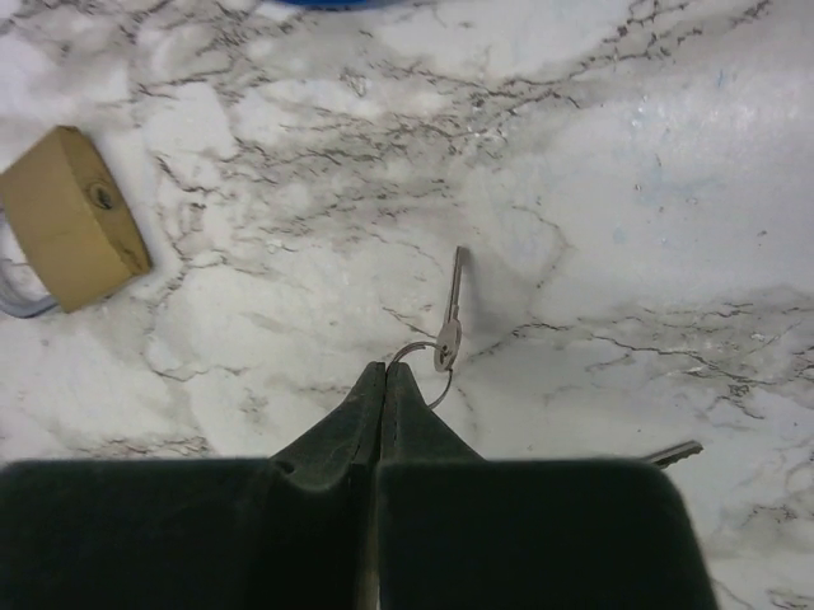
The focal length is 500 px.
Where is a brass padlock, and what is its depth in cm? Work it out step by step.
Position in the image: (71, 223)
Edges: (17, 160), (86, 303)
Apparent size = sqrt((86 - 17)**2 + (303 - 160)**2) = 159 px
Physical size ~ 6.5 cm
Distance from the camera = focal length * physical size / apparent size = 500 * 6.5 / 159 = 20.4 cm
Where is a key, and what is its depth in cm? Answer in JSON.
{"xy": [450, 336], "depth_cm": 18.2}
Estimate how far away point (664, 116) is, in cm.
14.3
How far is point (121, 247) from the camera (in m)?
0.20
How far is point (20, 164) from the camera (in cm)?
20.6
